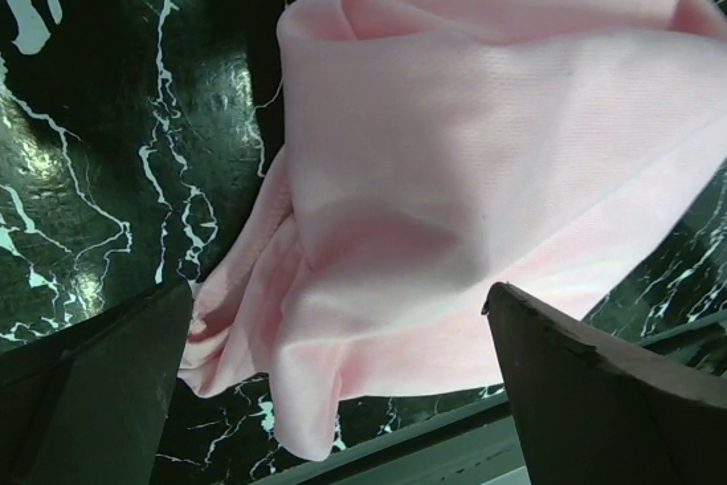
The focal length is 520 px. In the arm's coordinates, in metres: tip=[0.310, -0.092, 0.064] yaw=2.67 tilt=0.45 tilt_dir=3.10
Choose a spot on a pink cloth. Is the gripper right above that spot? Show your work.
Pink cloth: pixel (514, 105)
Spot straight below the gripper: (314, 243)
Offset right in the picture ≈ 0.043 m
Offset up in the picture ≈ 0.052 m
Picture right, in the arm's axes = (cos(yaw), sin(yaw)) = (cos(2.67), sin(2.67)) = (-0.891, 0.454)
Picture up, in the arm's axes = (-sin(yaw), cos(yaw)) = (-0.454, -0.891)
Move = offset right × picture right + offset up × picture up = 0.043 × (-0.891, 0.454) + 0.052 × (-0.454, -0.891) = (-0.062, -0.027) m
Target = tip + move = (0.310, -0.092) + (-0.062, -0.027) = (0.248, -0.119) m
Length of the move = √((-0.062)² + (-0.027)²) = 0.068 m
Lined up (within 0.02 m)? 0.068 ≥ 0.02, so no
